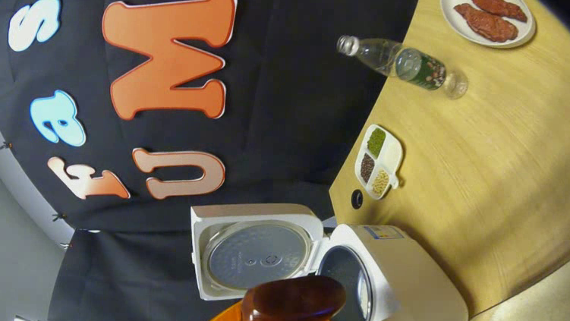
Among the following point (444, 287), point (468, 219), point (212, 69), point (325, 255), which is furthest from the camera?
point (212, 69)

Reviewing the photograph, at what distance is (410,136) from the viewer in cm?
45.9

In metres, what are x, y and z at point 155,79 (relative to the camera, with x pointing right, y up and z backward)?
(-0.295, 0.229, -0.492)

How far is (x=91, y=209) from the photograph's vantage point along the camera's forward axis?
0.807 metres

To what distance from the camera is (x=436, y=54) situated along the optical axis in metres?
0.357

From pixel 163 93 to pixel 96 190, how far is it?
57.8 centimetres

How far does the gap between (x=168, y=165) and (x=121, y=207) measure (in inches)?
14.95

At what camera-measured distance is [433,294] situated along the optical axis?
221 millimetres

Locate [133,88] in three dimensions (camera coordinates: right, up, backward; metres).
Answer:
(-0.361, 0.215, -0.495)

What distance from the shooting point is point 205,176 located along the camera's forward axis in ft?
2.523

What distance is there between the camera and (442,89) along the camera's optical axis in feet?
1.111

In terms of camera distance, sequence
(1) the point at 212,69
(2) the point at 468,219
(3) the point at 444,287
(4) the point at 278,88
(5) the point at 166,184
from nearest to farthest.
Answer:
(3) the point at 444,287 → (2) the point at 468,219 → (1) the point at 212,69 → (4) the point at 278,88 → (5) the point at 166,184

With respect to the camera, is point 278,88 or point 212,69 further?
point 278,88

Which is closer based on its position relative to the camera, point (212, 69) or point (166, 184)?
point (212, 69)

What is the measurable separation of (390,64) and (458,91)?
136mm

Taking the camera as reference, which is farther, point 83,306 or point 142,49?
point 83,306

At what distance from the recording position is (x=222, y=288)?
0.386 meters

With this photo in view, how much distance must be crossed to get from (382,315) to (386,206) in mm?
337

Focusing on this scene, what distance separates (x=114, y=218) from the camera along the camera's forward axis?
0.867 meters

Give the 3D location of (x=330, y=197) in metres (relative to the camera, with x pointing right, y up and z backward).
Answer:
(0.165, -0.148, -0.855)

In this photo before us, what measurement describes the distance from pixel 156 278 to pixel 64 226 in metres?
0.696

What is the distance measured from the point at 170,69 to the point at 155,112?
0.482ft

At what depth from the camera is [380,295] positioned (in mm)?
238
